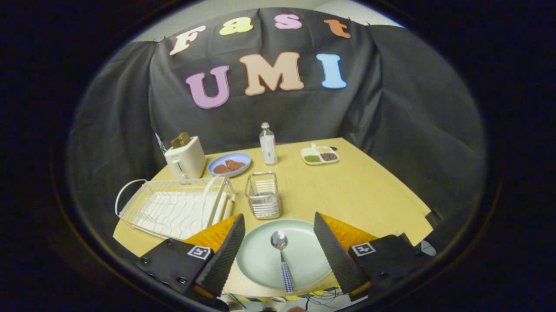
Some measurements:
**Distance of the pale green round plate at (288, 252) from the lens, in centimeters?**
24.7 centimeters.

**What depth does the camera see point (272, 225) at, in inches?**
I'd say 12.0 inches.

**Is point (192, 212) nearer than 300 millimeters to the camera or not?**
no

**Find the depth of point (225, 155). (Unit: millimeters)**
About 693 millimeters.

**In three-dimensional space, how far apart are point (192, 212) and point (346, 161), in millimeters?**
About 648 millimeters.

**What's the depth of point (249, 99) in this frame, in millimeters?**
Close to 756 millimeters.

